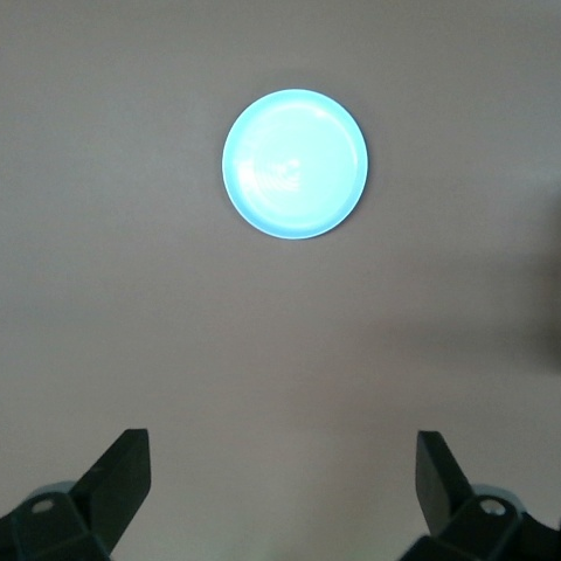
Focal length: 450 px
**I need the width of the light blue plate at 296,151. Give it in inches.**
7.3 inches

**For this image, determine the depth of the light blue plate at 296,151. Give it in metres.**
0.582 metres

